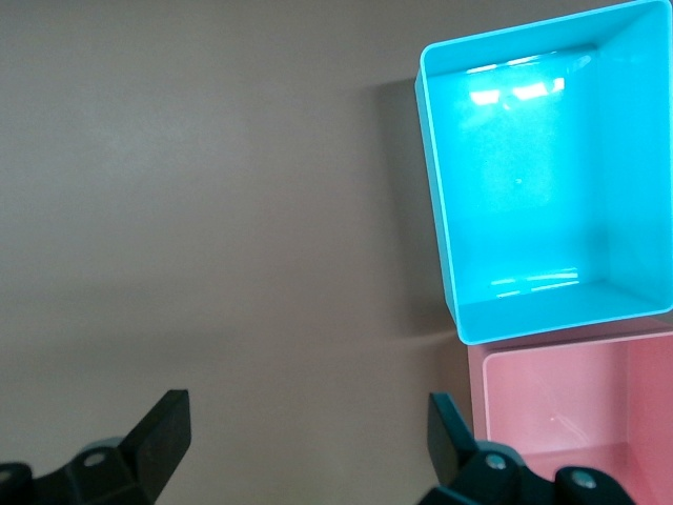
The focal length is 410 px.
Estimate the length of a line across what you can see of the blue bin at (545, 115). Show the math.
Actual size ≈ 31.8 cm
Opposite edges: (539, 22), (583, 324)
Size in the image = √((583 − 539)² + (324 − 22)²) = 305 px
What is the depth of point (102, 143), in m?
0.514
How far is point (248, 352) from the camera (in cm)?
56.7
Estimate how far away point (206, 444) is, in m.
0.597
